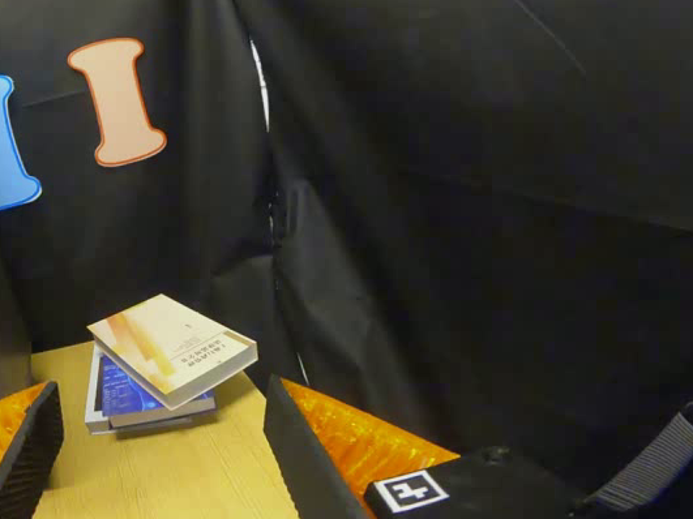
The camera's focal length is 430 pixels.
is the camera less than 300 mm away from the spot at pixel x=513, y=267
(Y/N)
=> N
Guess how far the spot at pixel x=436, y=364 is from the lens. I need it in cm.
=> around 79 cm
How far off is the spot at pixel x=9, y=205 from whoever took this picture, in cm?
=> around 58 cm
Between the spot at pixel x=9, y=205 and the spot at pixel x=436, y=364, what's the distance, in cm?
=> around 90 cm
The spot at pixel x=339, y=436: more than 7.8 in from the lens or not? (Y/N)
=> N
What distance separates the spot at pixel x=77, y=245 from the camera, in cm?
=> around 74 cm
